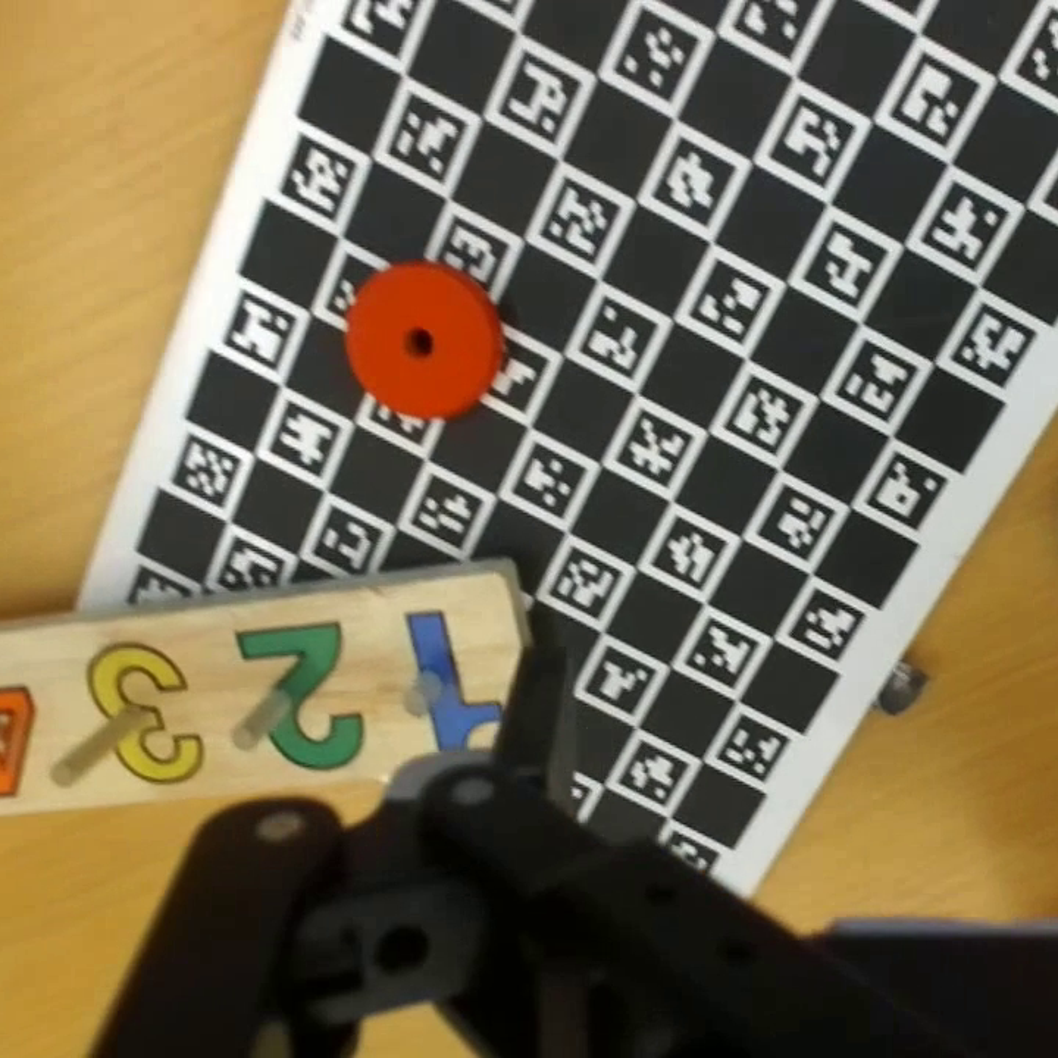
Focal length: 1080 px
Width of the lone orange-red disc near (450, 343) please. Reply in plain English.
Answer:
roughly 38 mm
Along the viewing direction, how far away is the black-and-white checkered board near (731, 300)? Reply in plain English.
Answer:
I'd estimate 256 mm.
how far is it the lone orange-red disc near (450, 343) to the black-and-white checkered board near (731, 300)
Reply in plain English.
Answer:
About 67 mm apart.
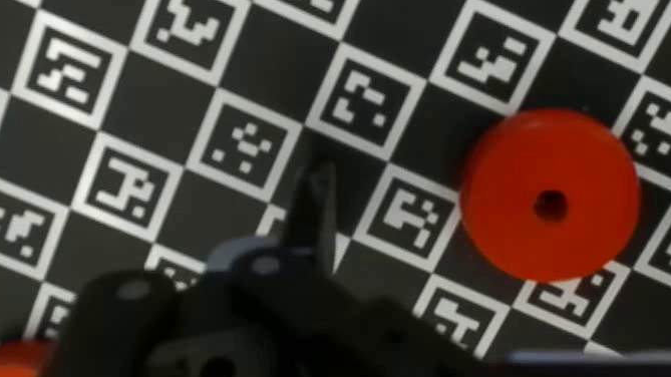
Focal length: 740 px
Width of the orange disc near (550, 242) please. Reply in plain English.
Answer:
roughly 37 mm
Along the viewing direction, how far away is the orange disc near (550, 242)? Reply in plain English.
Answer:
I'd estimate 152 mm.
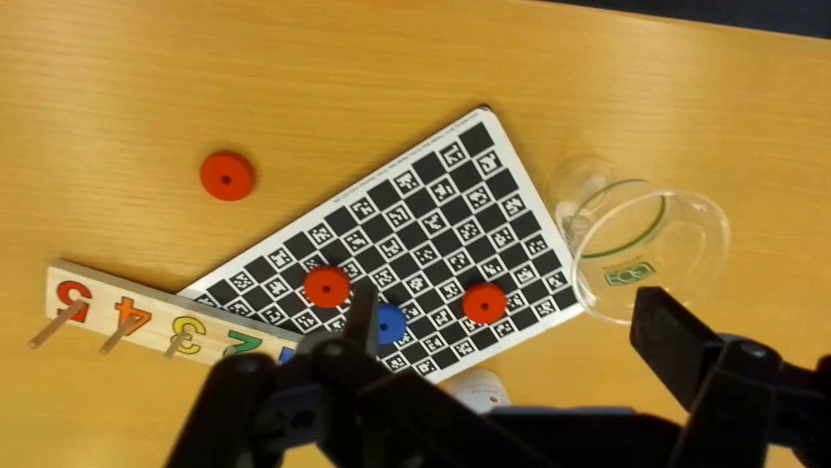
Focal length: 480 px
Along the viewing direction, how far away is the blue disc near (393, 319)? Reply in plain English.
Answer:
I'd estimate 399 mm.
